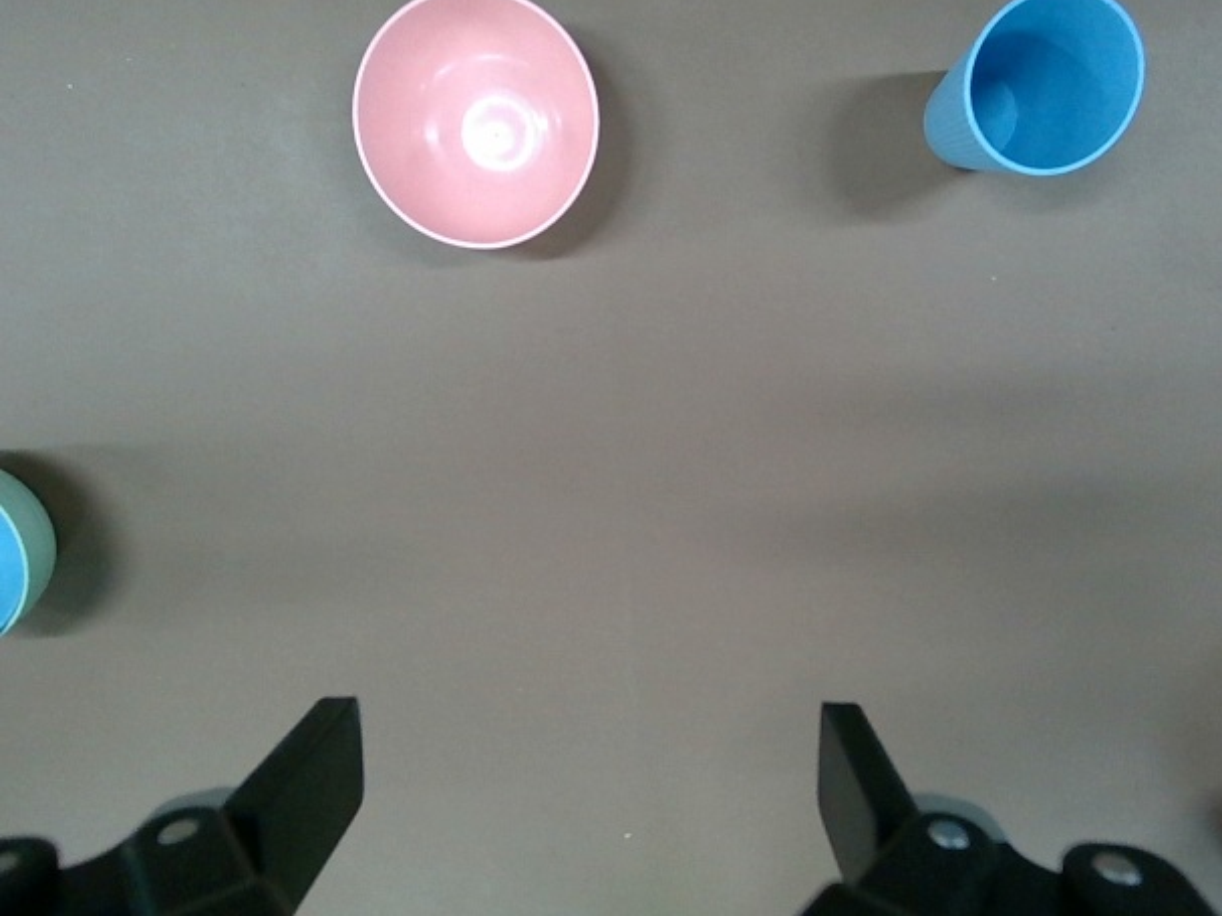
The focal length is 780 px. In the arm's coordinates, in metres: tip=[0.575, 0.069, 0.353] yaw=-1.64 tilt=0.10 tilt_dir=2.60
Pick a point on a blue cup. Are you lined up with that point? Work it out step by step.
Blue cup: pixel (1041, 85)
Where the gripper would land: (651, 417)
Gap right in the image: about 0.221 m
Gap up in the image: about 0.193 m
Image right, in the arm's axes = (cos(yaw), sin(yaw)) = (cos(-1.64), sin(-1.64)) = (-0.069, -0.998)
Image up, in the arm's axes = (-sin(yaw), cos(yaw)) = (0.998, -0.069)
Move = gap right * image right + gap up * image up = 0.221 * (-0.069, -0.998) + 0.193 * (0.998, -0.069) = (0.177, -0.234) m
New position = tip + move = (0.575, 0.069) + (0.177, -0.234) = (0.752, -0.165) m
Distance to move = sqrt(0.177^2 + (-0.234)^2) = 0.293 m
Lined up (within 0.02 m)? 0.293 >= 0.02, so no
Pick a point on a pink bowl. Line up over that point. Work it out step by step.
Pink bowl: pixel (478, 115)
Where the gripper would land: (651, 417)
Gap right in the image: about -0.100 m
Gap up in the image: about 0.187 m
Image right, in the arm's axes = (cos(yaw), sin(yaw)) = (cos(-1.64), sin(-1.64)) = (-0.069, -0.998)
Image up, in the arm's axes = (-sin(yaw), cos(yaw)) = (0.998, -0.069)
Move = gap right * image right + gap up * image up = -0.100 * (-0.069, -0.998) + 0.187 * (0.998, -0.069) = (0.194, 0.087) m
New position = tip + move = (0.575, 0.069) + (0.194, 0.087) = (0.769, 0.156) m
Distance to move = sqrt(0.194^2 + 0.087^2) = 0.213 m
Lined up before the move (within 0.02 m)? 0.213 >= 0.02, so no
